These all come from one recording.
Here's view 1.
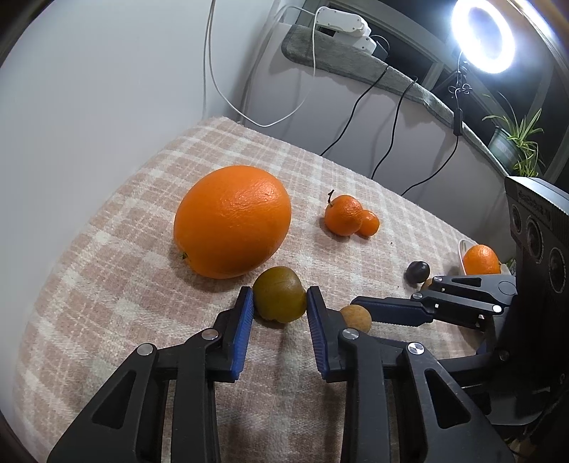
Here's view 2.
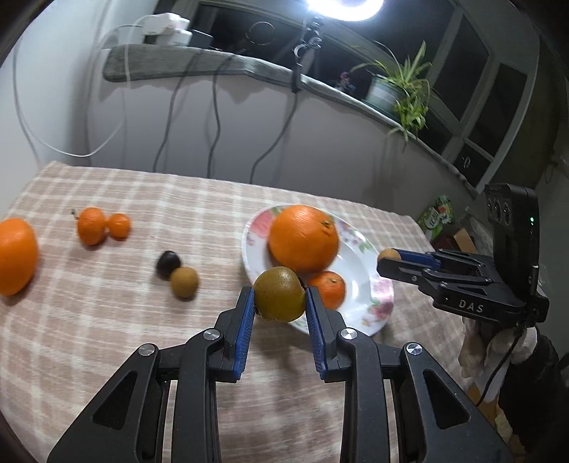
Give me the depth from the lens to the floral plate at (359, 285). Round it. About 10 inches
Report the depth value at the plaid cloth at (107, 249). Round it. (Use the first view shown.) About 4 inches
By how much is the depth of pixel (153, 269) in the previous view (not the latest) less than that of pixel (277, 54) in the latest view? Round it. 11 inches
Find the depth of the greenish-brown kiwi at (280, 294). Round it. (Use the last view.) About 5 inches
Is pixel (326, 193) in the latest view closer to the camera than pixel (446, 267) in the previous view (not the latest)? No
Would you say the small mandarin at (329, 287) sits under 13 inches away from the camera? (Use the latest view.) Yes
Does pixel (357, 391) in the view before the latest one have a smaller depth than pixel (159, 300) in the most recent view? Yes
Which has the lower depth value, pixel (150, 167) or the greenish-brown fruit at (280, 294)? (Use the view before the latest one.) The greenish-brown fruit at (280, 294)
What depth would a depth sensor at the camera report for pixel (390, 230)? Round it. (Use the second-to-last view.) About 9 inches
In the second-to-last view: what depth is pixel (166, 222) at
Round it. About 6 inches
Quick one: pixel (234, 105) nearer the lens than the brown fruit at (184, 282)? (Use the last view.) No
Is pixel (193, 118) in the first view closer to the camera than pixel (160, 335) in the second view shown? No
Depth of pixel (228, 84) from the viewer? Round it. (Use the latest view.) About 14 inches
